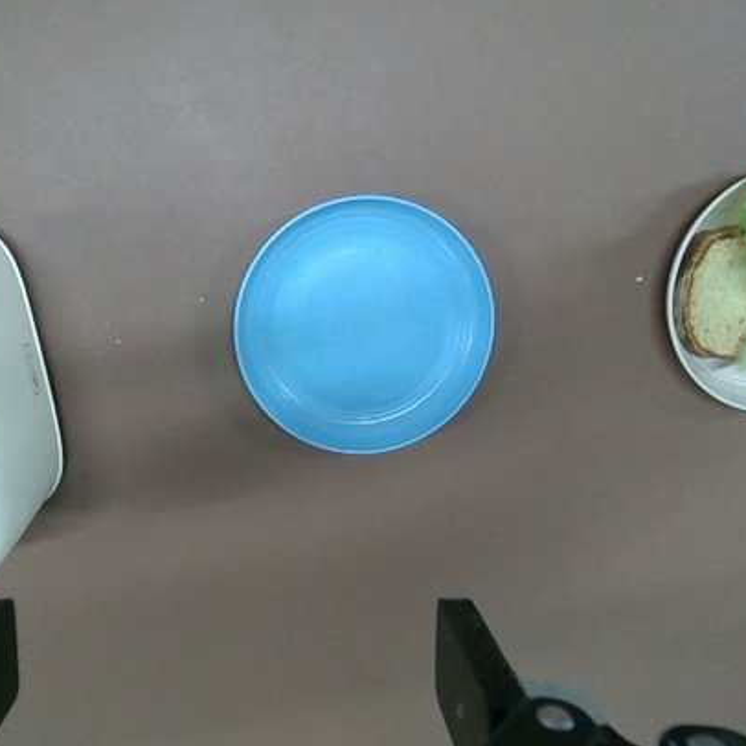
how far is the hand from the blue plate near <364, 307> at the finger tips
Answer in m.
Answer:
0.407 metres
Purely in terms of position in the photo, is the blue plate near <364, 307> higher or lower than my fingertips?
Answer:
higher
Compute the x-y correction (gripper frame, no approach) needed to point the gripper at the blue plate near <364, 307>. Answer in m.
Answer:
right 0.080 metres / up 0.056 metres
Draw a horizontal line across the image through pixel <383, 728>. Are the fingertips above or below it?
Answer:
above
